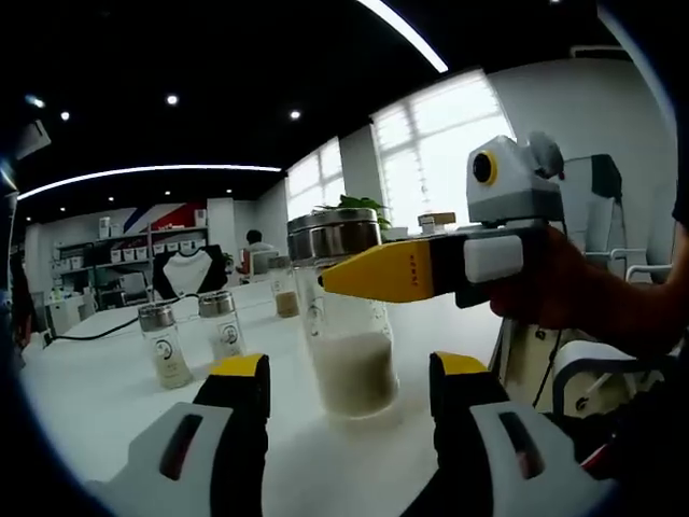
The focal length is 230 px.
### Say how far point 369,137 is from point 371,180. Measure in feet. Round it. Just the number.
2

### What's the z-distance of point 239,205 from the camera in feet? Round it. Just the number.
16

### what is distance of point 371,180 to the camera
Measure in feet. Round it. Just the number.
9

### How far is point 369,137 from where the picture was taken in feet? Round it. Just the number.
9

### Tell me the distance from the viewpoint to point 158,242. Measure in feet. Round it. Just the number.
11

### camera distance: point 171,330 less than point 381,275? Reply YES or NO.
NO

